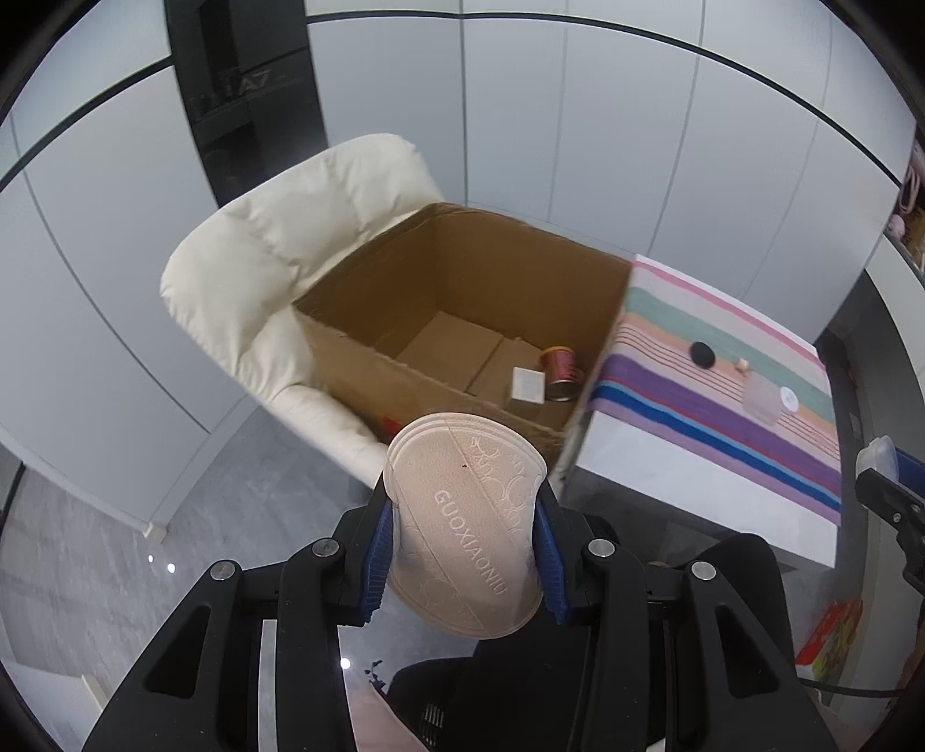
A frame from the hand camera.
- Considering the location of the cardboard box @ <422, 322>, what displacement along the camera's left/right, up/down and forward/back would the red can @ <563, 377> need to reach it?
- Left: 8.2 inches, up: 3.9 inches, forward: 4.6 inches
- In comparison with the cardboard box @ <422, 322>, is the striped cloth @ <650, 384> positioned left or right in the photo?
- Right
